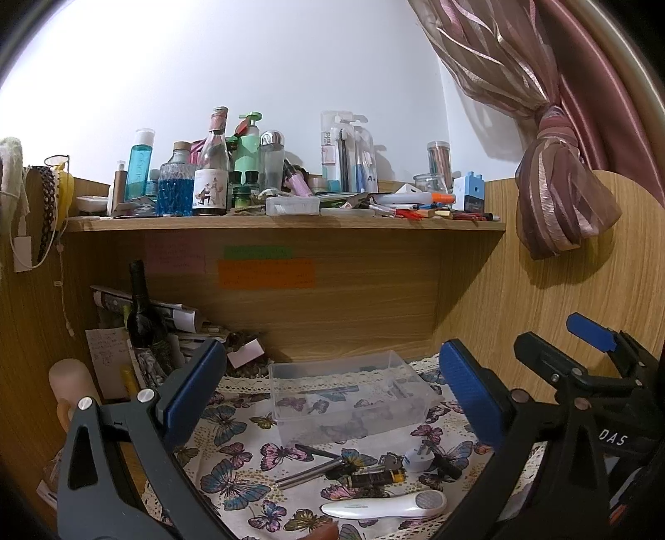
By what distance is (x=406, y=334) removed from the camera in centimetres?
61.8

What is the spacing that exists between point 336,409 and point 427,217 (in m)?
0.366

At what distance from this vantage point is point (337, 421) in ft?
1.067

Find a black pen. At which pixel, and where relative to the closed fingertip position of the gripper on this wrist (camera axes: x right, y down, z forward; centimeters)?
[316, 451], offset (-2.5, 24.2, 18.5)

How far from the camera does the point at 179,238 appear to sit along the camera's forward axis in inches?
18.22

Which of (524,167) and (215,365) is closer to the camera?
(215,365)

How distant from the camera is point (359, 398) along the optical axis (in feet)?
1.502

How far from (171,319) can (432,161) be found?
61.3 centimetres

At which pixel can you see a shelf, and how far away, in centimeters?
(287, 223), 30.3 centimeters

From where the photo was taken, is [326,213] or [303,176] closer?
[326,213]

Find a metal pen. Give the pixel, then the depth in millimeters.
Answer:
(310, 474), 269 millimeters

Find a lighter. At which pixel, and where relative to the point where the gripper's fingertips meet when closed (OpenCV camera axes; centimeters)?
(376, 479), offset (5.8, 24.4, 12.0)

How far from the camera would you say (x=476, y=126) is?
473 millimetres

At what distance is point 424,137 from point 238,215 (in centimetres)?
51.8

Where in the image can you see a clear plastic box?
(349, 395)

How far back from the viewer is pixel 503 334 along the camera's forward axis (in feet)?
1.275

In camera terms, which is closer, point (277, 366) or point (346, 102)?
point (277, 366)

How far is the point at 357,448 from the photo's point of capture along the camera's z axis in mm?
322

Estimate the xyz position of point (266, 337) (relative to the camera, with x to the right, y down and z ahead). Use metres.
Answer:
(-0.148, 0.152, 0.539)

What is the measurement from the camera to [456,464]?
26.2 centimetres

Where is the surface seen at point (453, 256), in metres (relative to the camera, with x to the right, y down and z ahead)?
(0.277, -0.029, 0.546)

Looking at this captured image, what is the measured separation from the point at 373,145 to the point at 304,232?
0.779 feet

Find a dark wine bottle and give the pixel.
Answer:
(144, 316)
